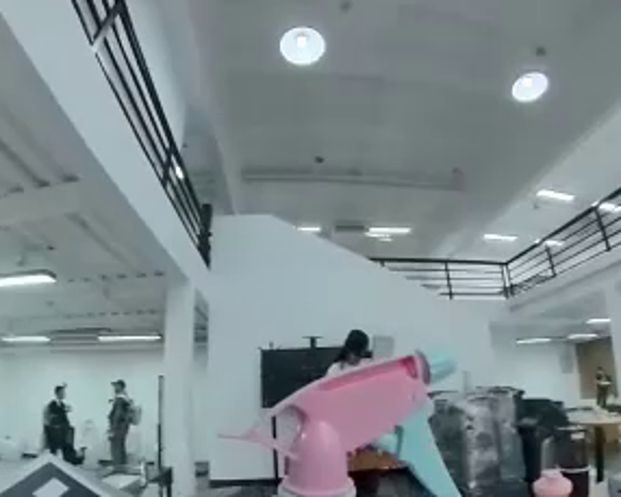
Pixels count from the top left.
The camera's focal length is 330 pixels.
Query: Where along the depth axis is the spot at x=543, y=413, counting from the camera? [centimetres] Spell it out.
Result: Two hundred seventeen centimetres
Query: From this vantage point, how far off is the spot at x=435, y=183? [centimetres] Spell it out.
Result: Five hundred thirty centimetres
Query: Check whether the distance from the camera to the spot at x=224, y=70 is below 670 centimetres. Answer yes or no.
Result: Yes
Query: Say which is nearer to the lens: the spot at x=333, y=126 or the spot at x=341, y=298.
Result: The spot at x=341, y=298
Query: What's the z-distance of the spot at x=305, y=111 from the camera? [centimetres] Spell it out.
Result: Four hundred twenty-eight centimetres
